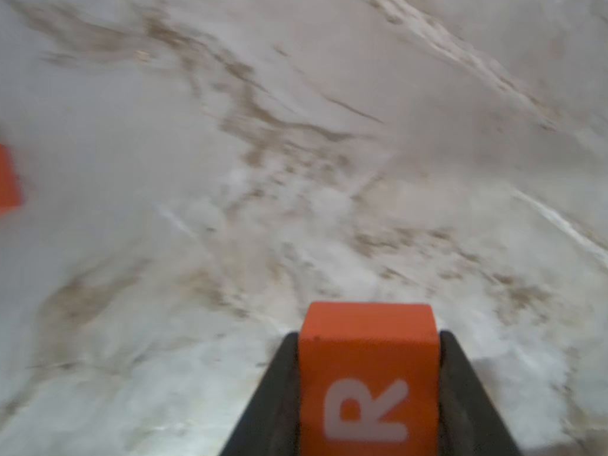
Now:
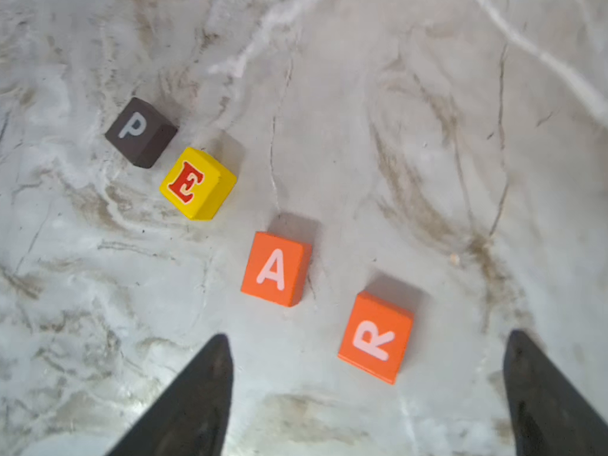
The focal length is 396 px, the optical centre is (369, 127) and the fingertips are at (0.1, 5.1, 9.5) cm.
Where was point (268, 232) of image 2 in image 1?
out of view
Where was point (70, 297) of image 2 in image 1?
out of view
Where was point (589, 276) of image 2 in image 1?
out of view
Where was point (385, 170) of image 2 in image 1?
[36, 25]
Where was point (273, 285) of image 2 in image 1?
out of view
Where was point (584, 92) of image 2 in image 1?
out of view
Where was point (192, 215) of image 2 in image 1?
out of view
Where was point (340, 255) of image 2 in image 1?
[35, 132]
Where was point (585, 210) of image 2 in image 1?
out of view
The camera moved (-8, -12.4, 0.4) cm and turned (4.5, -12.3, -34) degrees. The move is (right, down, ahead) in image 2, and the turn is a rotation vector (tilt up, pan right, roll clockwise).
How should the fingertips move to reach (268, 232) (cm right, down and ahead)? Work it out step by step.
Same point in image 1: out of view, so can't triangulate
Depth: about 21.5 cm
Right of the camera: about -5.5 cm
Down from the camera: about 5.3 cm
Offset = (right, down, depth) - fingertips = (-5.5, 5.3, 21.5) - (0.1, 5.1, 9.5) = (-5.6, 0.2, 12.0) cm
Would closing now pinch that exact spot? no
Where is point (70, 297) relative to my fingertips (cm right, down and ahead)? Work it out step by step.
Same point in image 1: out of view, so can't triangulate
Depth: about 23.7 cm
Right of the camera: about -18.0 cm
Down from the camera: about 9.5 cm
Offset = (right, down, depth) - fingertips = (-18.0, 9.5, 23.7) - (0.1, 5.1, 9.5) = (-18.1, 4.4, 14.2) cm
Would closing now pinch that exact spot? no
